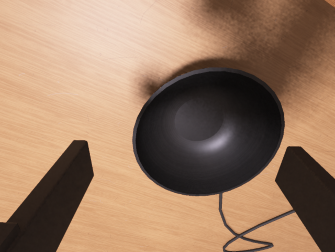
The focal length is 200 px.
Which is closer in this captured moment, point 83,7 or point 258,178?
point 83,7

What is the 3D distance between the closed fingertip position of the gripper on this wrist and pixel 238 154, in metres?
0.148

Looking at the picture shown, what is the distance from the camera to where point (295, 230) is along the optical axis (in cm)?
35.4

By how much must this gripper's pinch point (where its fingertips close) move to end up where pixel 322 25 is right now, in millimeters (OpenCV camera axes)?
(139, -114, 85)

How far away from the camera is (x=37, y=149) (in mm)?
243

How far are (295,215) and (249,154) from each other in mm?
205

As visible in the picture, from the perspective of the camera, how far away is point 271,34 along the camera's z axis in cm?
19.0

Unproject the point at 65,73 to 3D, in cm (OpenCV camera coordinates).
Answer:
(-10.3, -5.3, 19.9)

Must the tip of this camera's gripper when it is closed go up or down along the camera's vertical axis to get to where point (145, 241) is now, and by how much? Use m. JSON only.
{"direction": "down", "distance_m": 0.186}

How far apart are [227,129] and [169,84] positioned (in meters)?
0.111

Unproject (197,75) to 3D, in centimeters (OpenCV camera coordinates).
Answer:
(2.7, -4.6, 17.6)

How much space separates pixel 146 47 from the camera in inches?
7.52

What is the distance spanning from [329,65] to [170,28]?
172mm

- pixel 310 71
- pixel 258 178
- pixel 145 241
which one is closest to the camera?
pixel 310 71

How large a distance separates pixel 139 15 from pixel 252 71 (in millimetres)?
125

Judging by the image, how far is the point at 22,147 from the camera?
0.789ft

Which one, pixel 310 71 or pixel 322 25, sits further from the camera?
pixel 310 71

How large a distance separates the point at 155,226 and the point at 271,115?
0.843 feet

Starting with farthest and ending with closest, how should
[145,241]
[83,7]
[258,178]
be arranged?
[145,241] → [258,178] → [83,7]

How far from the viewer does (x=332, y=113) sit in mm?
237

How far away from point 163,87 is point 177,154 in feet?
0.349

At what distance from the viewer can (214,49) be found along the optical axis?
195 mm

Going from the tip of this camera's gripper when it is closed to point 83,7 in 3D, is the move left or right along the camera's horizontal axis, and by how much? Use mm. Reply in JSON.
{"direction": "left", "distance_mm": 83}

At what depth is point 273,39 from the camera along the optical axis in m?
0.192

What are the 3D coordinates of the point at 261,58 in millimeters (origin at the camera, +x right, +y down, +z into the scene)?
(96, -69, 201)

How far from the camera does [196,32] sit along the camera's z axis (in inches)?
7.33
